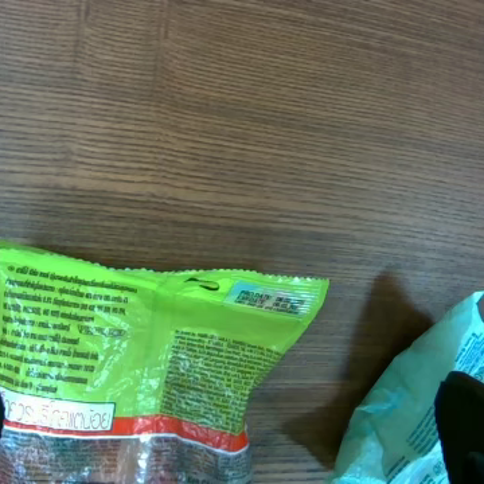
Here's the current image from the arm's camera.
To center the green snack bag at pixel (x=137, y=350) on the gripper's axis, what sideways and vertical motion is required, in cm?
3.4cm left, 4.7cm down.
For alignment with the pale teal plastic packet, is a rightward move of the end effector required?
Yes.
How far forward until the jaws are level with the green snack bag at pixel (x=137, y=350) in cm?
Approximately 7.1cm.
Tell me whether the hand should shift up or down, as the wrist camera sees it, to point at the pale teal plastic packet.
Down.
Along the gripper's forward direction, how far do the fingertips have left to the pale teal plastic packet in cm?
Approximately 7.8cm.
